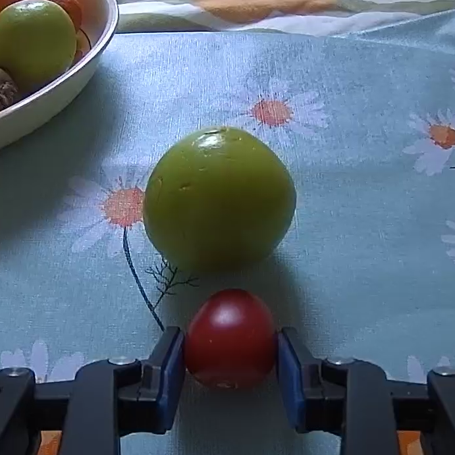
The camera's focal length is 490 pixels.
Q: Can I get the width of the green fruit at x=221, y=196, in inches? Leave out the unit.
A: 2.1
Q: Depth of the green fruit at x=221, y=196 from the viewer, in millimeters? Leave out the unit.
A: 165
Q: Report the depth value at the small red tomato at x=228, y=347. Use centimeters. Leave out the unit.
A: 13.2
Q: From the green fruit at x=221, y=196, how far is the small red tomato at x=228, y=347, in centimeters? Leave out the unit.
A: 5.4
